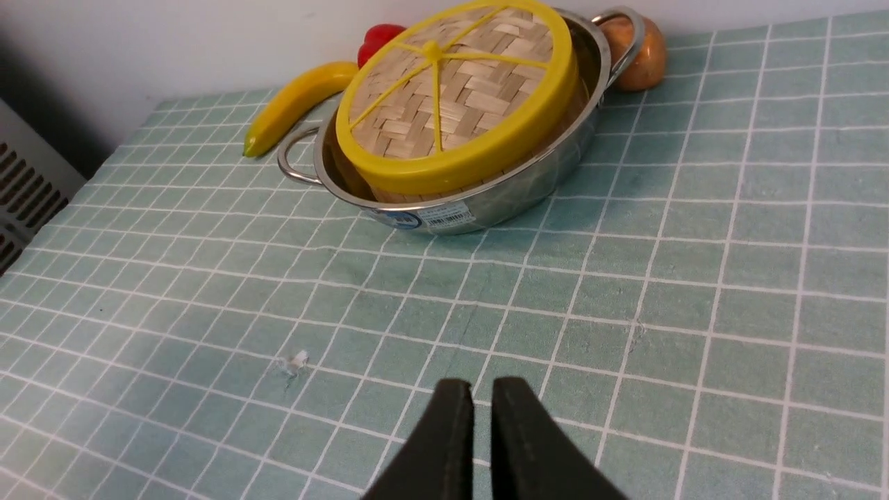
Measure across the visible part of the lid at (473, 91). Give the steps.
Actual size ≈ 20.1 cm
Opposite edges: (344, 153), (571, 45)
Apparent size = sqrt((571 - 344)^2 + (153 - 45)^2) = 251 px
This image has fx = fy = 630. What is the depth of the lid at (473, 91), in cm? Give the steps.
Distance from the camera = focal length * actual size / apparent size = 630 * 20.1 / 251 = 50.5 cm
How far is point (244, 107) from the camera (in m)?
0.86
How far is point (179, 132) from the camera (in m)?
0.88
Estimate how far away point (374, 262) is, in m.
0.56
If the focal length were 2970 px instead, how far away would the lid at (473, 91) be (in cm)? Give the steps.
Distance from the camera = focal length * actual size / apparent size = 2970 * 20.1 / 251 = 237.8 cm
